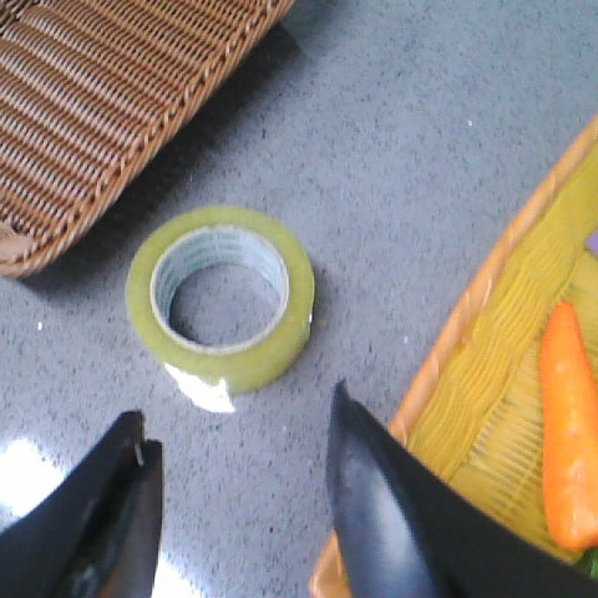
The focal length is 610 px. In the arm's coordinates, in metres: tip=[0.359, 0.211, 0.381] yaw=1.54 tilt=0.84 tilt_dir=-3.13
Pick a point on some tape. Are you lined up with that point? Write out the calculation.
Tape: at (221, 295)
Spot straight below the gripper: (269, 555)
Gap right in the picture ≈ -0.025 m
Gap up in the picture ≈ 0.157 m
Picture right, in the arm's axes = (cos(yaw), sin(yaw)) = (cos(1.54), sin(1.54)) = (0.031, 1.000)
Picture up, in the arm's axes = (-sin(yaw), cos(yaw)) = (-1.000, 0.031)
Move = gap right × picture right + gap up × picture up = -0.025 × (0.031, 1.000) + 0.157 × (-1.000, 0.031) = (-0.158, -0.020) m
Target = tip + move = (0.359, 0.211) + (-0.158, -0.020) = (0.201, 0.191) m
Length of the move = √((-0.158)² + (-0.020)²) = 0.159 m
Lined up (within 0.02 m)? 0.159 ≥ 0.02, so no
